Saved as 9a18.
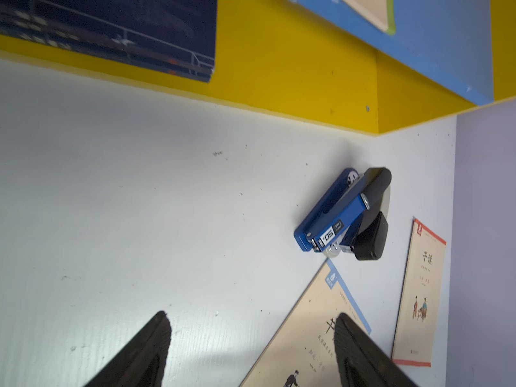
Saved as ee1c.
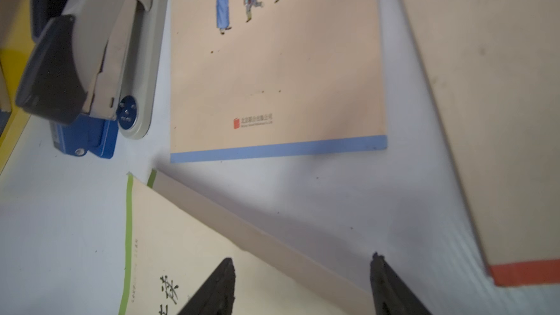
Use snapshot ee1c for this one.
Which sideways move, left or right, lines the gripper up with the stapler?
left
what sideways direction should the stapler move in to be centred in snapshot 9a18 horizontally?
left
